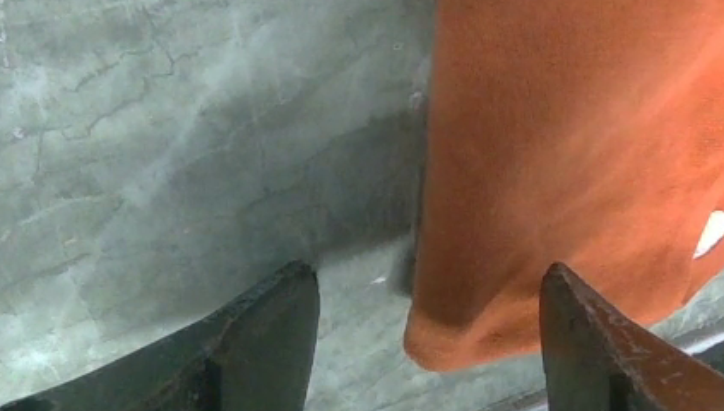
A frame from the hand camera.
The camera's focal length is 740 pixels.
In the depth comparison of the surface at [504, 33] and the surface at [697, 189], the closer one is the surface at [504, 33].
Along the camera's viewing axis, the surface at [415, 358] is 16.3 centimeters out.
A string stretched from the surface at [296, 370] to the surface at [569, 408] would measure 5.1 centimeters.
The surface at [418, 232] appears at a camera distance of 15.6 centimeters.
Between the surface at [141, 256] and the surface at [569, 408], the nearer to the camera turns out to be the surface at [569, 408].
